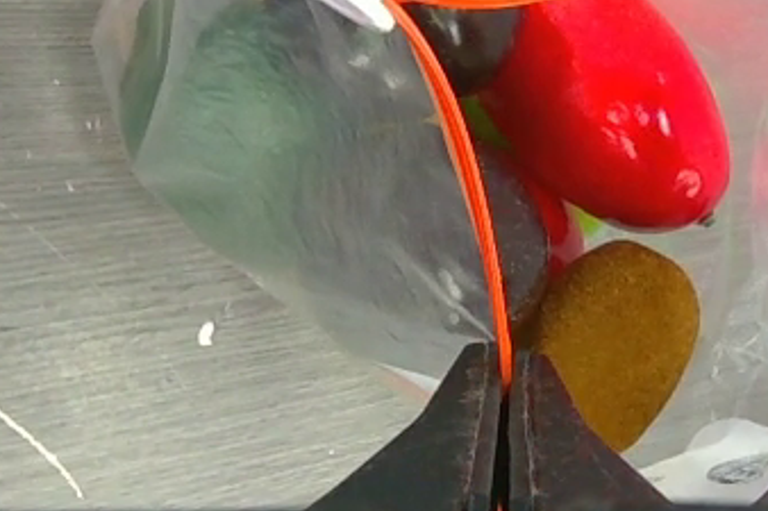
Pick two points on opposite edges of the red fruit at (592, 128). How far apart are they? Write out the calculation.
Actual size ~ 5.5 cm
Opposite edges: (530, 171), (693, 60)
Size in pixels = sqrt((693 - 530)**2 + (171 - 60)**2) = 197 px
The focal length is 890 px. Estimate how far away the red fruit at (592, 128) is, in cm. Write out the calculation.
Distance from the camera = focal length * actual size / size in pixels = 890 * 5.5 / 197 = 24.8 cm
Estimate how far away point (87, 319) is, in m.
0.314
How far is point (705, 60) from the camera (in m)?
0.436
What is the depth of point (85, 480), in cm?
32.2
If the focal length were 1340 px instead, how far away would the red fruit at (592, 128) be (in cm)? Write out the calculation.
Distance from the camera = focal length * actual size / size in pixels = 1340 * 5.5 / 197 = 37.4 cm
